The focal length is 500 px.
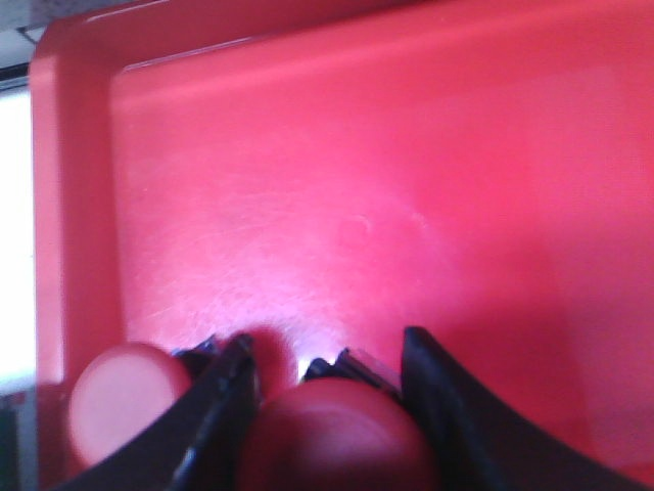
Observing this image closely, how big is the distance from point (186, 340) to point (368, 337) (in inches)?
3.29

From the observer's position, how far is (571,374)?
207 mm

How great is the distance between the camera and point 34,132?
0.756ft

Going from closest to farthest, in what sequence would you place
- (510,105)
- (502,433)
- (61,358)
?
(502,433) < (61,358) < (510,105)

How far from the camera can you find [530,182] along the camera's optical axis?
0.22m

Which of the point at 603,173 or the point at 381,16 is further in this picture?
the point at 381,16

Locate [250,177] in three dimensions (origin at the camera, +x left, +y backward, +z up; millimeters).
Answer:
(35, -243, 27)

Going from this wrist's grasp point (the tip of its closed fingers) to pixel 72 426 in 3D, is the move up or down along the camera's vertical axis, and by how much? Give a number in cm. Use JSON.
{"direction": "down", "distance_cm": 2.6}

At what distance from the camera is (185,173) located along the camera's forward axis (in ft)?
0.81

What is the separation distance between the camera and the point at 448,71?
9.45 inches

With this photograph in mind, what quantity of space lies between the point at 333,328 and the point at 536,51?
6.25 inches

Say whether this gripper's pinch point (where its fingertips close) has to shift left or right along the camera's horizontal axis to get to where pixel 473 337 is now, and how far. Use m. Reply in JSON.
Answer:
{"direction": "right", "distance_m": 0.061}

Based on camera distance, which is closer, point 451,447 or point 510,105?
point 451,447

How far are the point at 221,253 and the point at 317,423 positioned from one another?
157 millimetres

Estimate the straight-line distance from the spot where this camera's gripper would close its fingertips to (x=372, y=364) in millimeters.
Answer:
93

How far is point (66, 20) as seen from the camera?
23.2 centimetres

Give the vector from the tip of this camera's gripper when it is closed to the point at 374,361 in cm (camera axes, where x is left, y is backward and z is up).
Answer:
(-1.8, -9.1, -2.1)

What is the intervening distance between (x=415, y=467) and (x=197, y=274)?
0.17 metres

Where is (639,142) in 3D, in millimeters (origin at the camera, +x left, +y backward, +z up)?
(-137, -220, 39)

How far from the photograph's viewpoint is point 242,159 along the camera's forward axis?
0.25m

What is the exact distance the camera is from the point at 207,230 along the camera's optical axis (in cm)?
24.1

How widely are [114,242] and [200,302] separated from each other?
5.2cm

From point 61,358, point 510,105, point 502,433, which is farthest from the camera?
point 510,105

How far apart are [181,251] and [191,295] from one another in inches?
0.86

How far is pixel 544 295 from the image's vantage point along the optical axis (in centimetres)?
21.4

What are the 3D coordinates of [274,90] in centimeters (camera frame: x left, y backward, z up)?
(2.4, -25.0, 7.1)

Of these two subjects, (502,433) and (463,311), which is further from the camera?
(463,311)
